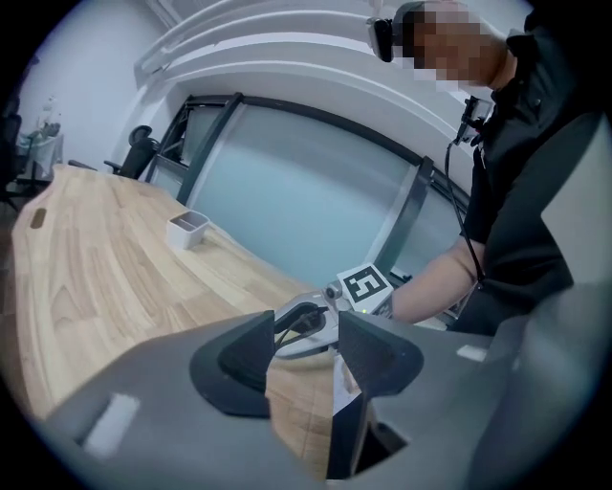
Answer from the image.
The camera is separated from the spot at pixel (367, 257) by 972 mm.
Out of the spot at pixel (235, 250) and the spot at pixel (285, 272), closest to the camera is the spot at pixel (235, 250).
In this image, the depth of the spot at pixel (282, 225) is roughly 1051 mm.
The camera is separated from the spot at pixel (226, 224) by 1125 mm.
